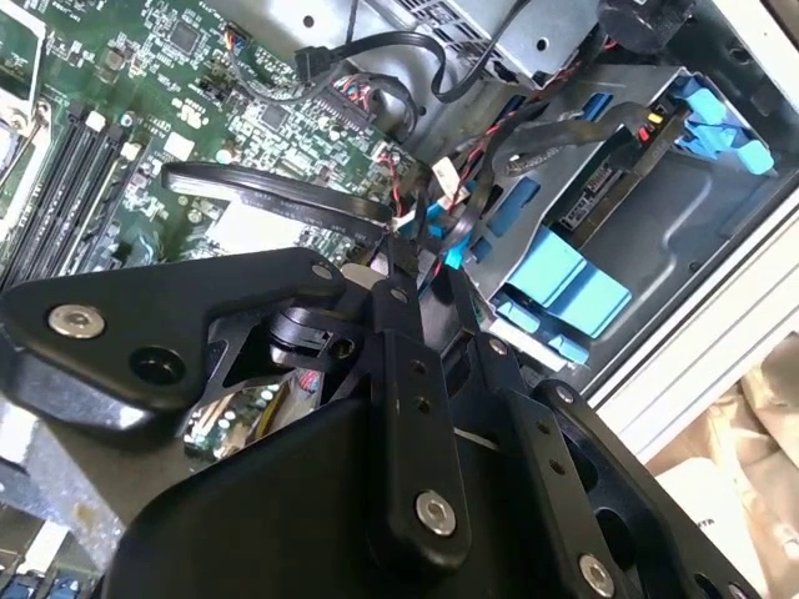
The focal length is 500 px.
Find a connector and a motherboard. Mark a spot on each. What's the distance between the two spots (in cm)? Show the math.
Connector: pixel (315, 61), depth ≈ 25.1 cm
Motherboard: pixel (137, 92), depth ≈ 26.8 cm
Gap across the image ≈ 10.0 cm
Depth gap = 26.8 - 25.1 = 1.7 cm
Total distance = sqrt(gap across the image^2 + depth gap^2) = sqrt(10.0^2 + 1.7^2) = 10.1 cm
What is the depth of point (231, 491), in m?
0.061
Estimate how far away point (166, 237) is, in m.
0.304
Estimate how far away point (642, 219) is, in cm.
25.3
